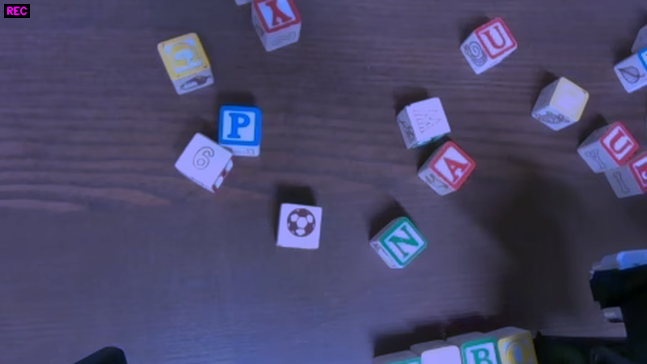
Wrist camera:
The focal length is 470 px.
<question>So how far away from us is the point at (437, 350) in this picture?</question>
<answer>about 13 in</answer>
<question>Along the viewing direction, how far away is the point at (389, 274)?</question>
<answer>about 15 in</answer>
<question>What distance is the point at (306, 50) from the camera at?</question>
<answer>about 16 in</answer>
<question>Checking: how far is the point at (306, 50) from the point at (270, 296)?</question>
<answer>about 8 in</answer>
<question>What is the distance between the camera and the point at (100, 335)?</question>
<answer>about 13 in</answer>
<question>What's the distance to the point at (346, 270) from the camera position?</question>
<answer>about 15 in</answer>
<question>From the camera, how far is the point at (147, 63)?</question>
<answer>about 15 in</answer>
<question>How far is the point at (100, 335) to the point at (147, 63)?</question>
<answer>about 8 in</answer>
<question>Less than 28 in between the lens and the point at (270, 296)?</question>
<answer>yes</answer>
